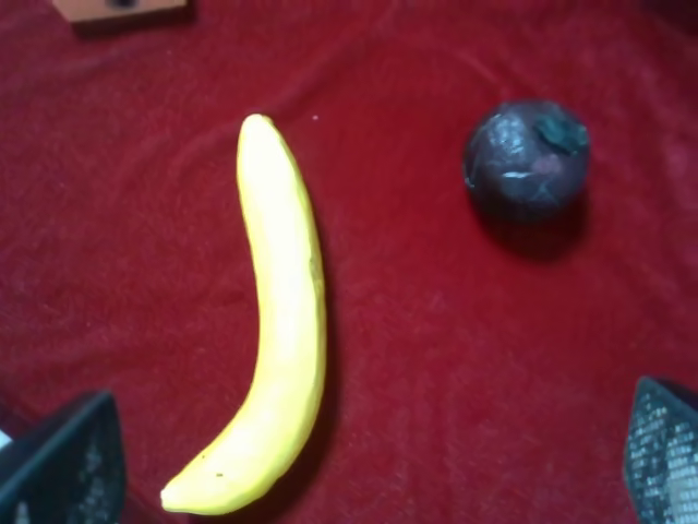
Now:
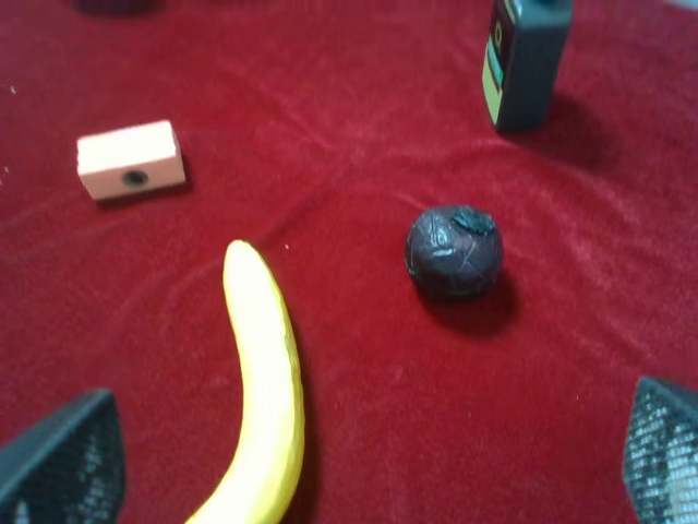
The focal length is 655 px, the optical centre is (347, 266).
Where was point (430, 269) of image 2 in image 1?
[496, 191]
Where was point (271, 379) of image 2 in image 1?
[292, 312]
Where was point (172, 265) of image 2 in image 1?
[172, 129]
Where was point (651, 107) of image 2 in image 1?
out of view
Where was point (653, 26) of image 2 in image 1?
out of view
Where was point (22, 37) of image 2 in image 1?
out of view
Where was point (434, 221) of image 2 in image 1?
[511, 127]
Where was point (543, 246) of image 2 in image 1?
[630, 149]
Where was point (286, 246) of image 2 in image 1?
[314, 117]
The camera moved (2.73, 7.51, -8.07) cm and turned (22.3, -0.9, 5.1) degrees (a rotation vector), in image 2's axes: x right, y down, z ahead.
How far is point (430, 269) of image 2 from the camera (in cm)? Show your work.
Match in image 1: (496, 191)
Lens distortion: small
With the camera's turn undone = (496, 191) rotated by (-22.3, 0.9, -5.1) degrees = (516, 437)
Parallax in y = 437 - 269 = 168 px
Pixels from centre = 437 - 266 = 171 px
Depth = (focal length × move down - pixels from centre × move ahead) / parallax = (655 × 7.51 - 171 × (-8.07)) / 168 = (4919.05 - (-1379.97)) / 168 = 6299.02 / 168 = 37.5 cm
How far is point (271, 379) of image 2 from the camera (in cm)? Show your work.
Match in image 1: (292, 312)
Lens distortion: small
With the camera's turn undone = (292, 312) rotated by (-22.3, 0.9, -5.1) degrees = (314, 594)
Parallax in y = 594 - 379 = 215 px
Pixels from centre = 594 - 266 = 328 px
Depth = (focal length × move down - pixels from centre × move ahead) / parallax = (655 × 7.51 - 328 × (-8.07)) / 215 = (4919.05 - (-2646.96)) / 215 = 7566.01 / 215 = 35.2 cm
